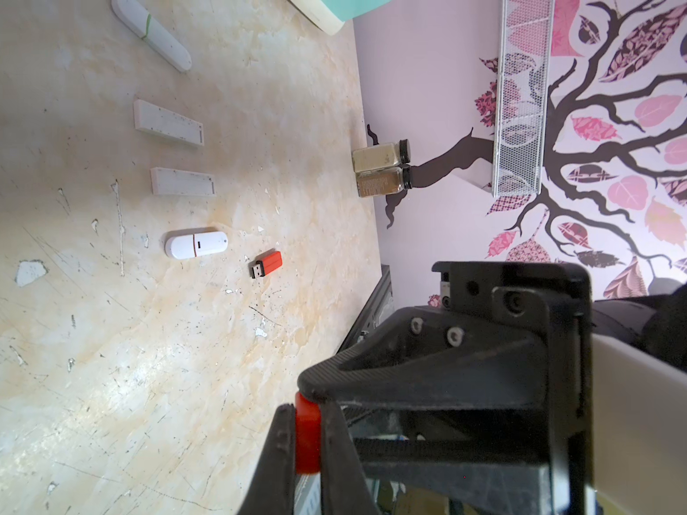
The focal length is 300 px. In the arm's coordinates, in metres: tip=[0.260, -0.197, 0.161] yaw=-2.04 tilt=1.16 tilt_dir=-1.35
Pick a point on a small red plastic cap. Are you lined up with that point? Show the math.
Small red plastic cap: at (307, 419)
Where the gripper would land if lowered straight down: (72, 372)
Error right in the picture ≈ -0.009 m (measured in the arm's xy plane; from this camera angle, the point appears right of the landing spot)
Error up in the picture ≈ 0.004 m
Picture right, in the arm's axes = (cos(yaw), sin(yaw)) = (cos(-2.04), sin(-2.04)) = (-0.452, -0.892)
Picture up, in the arm's axes = (-sin(yaw), cos(yaw)) = (0.892, -0.452)
Move = error right · picture right + error up · picture up = -0.009 · (-0.452, -0.892) + 0.004 · (0.892, -0.452) = (0.008, 0.006) m
Goal = tip + move = (0.260, -0.197) + (0.008, 0.006) = (0.268, -0.191) m
Length of the move = √(0.008² + 0.006²) = 0.010 m
Lined up (within 0.02 m)? 0.010 < 0.02, so yes
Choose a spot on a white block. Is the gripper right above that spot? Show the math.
White block: at (160, 122)
Where the gripper would land if lowered straight down: (72, 372)
Error right in the picture ≈ 0.033 m
Error up in the picture ≈ 0.157 m
Picture right, in the arm's axes = (cos(yaw), sin(yaw)) = (cos(-2.04), sin(-2.04)) = (-0.452, -0.892)
Picture up, in the arm's axes = (-sin(yaw), cos(yaw)) = (0.892, -0.452)
Move = error right · picture right + error up · picture up = 0.033 · (-0.452, -0.892) + 0.157 · (0.892, -0.452) = (0.125, -0.100) m
Goal = tip + move = (0.260, -0.197) + (0.125, -0.100) = (0.385, -0.297) m
Length of the move = √(0.125² + (-0.100)²) = 0.160 m
Lined up (within 0.02 m)? 0.160 ≥ 0.02, so no
